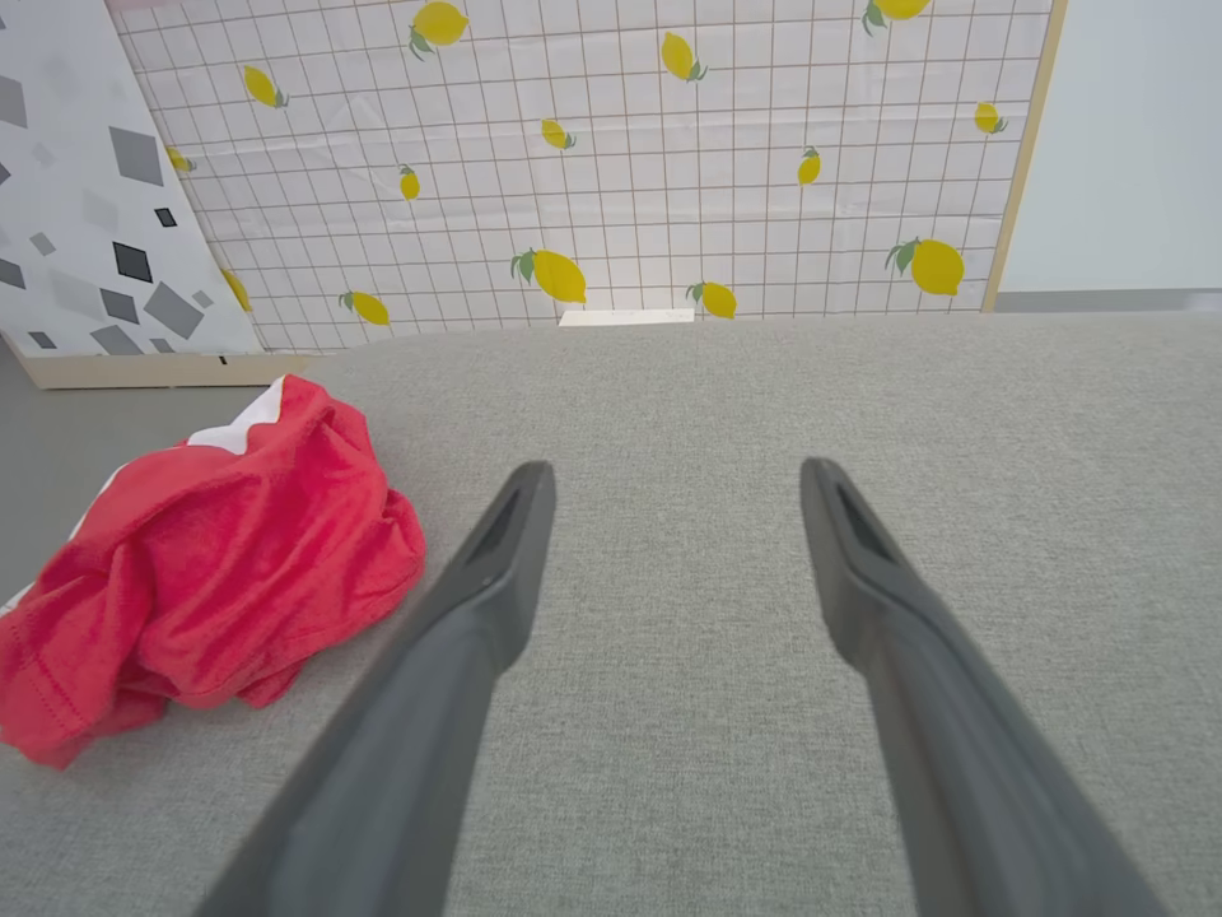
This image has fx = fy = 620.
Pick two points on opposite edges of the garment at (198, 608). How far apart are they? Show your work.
Real size ≈ 11.2 cm
Endpoints: (121, 468), (252, 705)
Size in the image = √((252 − 121)² + (705 − 468)²) = 271 px
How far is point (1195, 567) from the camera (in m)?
0.26
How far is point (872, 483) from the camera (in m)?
0.31
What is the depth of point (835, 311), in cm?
98.2
